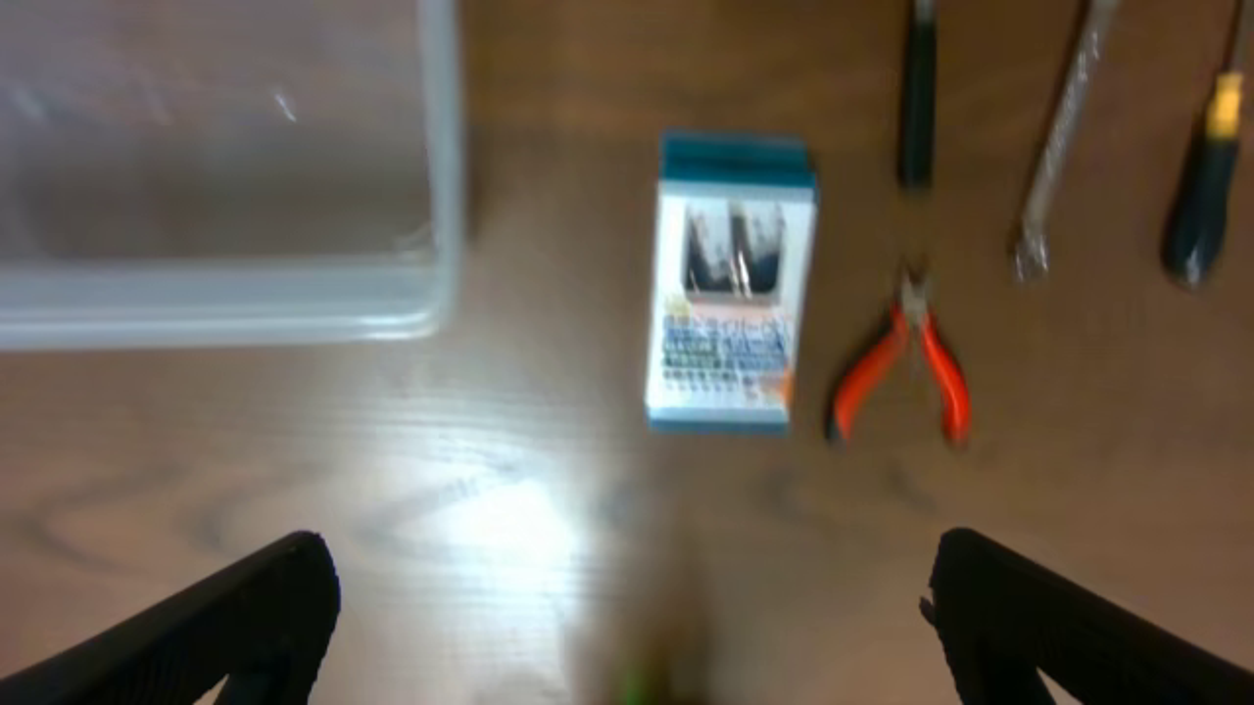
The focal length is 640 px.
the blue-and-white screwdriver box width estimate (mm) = 76
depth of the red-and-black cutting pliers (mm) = 339
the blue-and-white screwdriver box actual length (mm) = 152
